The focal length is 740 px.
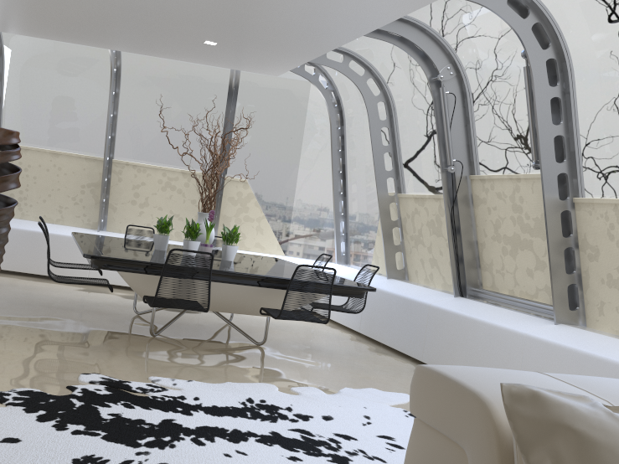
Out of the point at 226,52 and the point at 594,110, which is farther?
the point at 226,52

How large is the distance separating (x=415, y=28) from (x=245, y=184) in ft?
13.2

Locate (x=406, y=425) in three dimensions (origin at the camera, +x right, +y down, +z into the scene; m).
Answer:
(0.64, 1.27, 4.87)

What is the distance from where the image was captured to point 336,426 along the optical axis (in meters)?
4.60

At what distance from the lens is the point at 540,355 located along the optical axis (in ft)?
18.5

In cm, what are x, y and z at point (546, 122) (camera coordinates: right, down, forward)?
(183, -85, 577)

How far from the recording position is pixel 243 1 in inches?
231

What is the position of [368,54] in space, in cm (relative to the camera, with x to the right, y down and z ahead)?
(66, -198, 826)

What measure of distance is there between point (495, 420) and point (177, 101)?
8.63 m

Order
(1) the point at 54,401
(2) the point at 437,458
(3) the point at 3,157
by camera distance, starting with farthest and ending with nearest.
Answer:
(3) the point at 3,157
(1) the point at 54,401
(2) the point at 437,458

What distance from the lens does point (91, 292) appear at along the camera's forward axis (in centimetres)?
922

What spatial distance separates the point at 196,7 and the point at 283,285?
2.45 meters

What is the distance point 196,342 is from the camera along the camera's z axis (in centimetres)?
682

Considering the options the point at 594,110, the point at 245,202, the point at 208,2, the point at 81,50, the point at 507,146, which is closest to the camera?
the point at 594,110

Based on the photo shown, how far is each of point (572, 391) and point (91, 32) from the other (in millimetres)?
6868

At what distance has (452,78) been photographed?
7.12m

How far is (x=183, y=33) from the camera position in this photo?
23.7ft

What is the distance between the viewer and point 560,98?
5.80 meters

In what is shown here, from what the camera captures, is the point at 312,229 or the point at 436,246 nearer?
the point at 436,246

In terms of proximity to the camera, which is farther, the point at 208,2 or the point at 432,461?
the point at 208,2

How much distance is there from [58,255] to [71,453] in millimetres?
6814

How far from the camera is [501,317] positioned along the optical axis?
637 cm

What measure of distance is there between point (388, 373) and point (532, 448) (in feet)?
16.5
